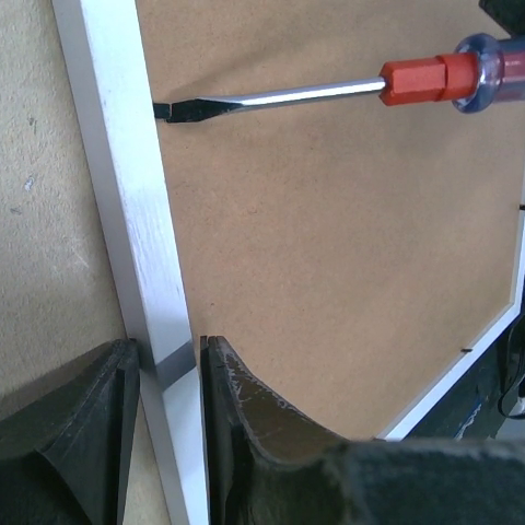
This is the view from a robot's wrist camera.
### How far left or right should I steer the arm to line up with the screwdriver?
Right 9.3cm.

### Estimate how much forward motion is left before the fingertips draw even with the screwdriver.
3.8cm.

